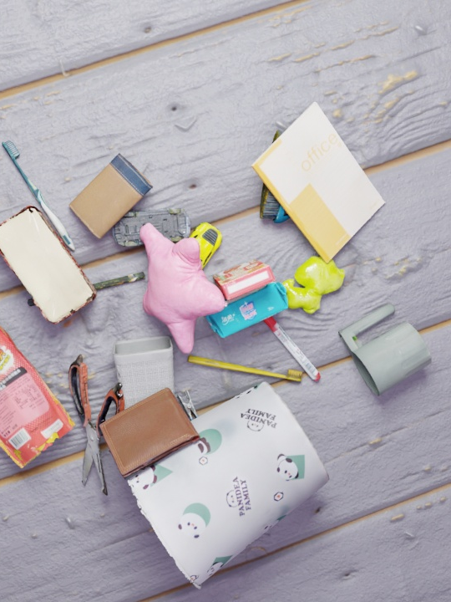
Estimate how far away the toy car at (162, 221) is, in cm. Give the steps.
Edge pixels: (112, 232), (190, 222)
Physical span ≈ 12.1 cm
Span in the image = √((190 - 112)² + (232 - 222)²) = 79 px
Focal length ≈ 770 px
Distance = focal length × physical span / span in the image = 770 × 12.1 / 79 = 117.9 cm
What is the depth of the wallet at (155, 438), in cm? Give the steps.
Edge pixels: (110, 453), (187, 413)
Physical span ≈ 12.6 cm
Span in the image = √((187 - 110)² + (453 - 413)²) = 87 px
Distance = focal length × physical span / span in the image = 770 × 12.6 / 87 = 111.5 cm
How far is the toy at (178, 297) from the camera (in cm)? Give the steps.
Edge pixels: (140, 228), (194, 342)
Physical span ≈ 18.7 cm
Span in the image = √((194 - 140)² + (342 - 228)²) = 126 px
Distance = focal length × physical span / span in the image = 770 × 18.7 / 126 = 114.3 cm
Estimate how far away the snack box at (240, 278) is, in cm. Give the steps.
Edge pixels: (220, 289), (270, 267)
Physical span ≈ 8.3 cm
Span in the image = √((270 - 220)² + (289 - 267)²) = 55 px
Distance = focal length × physical span / span in the image = 770 × 8.3 / 55 = 116.2 cm
